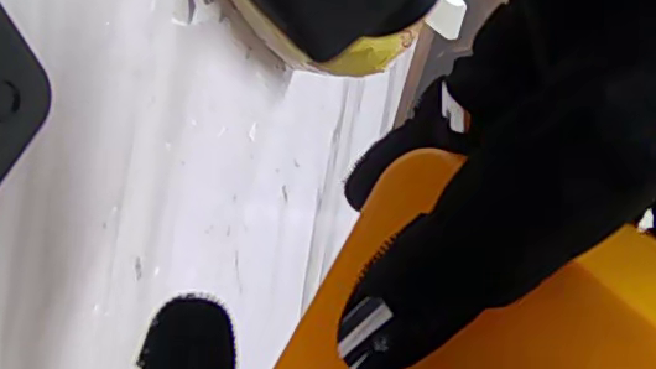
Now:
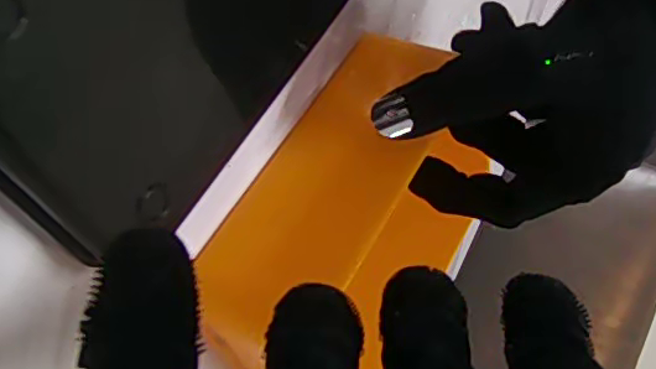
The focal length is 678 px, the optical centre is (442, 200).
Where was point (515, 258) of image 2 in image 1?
hidden
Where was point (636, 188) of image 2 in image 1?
hidden
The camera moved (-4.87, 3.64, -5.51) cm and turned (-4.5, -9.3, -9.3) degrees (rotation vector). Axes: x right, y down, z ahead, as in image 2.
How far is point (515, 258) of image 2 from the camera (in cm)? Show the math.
In image 1: hidden, so can't triangulate
Estimated depth ≈ 66.2 cm
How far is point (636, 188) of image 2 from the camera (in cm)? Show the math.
In image 1: hidden, so can't triangulate
Estimated depth ≈ 67.4 cm
